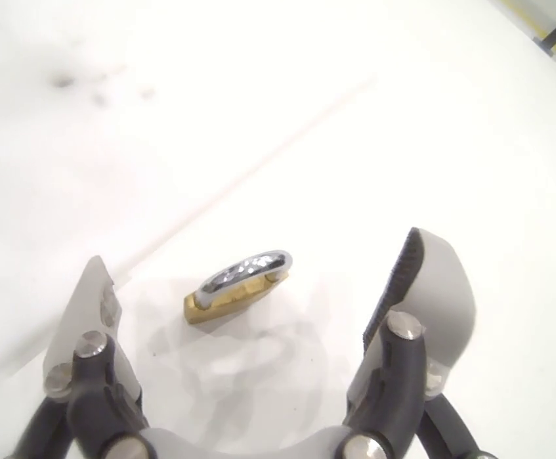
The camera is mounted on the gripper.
estimated depth of the small brass padlock	0.13m
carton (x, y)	not in the image
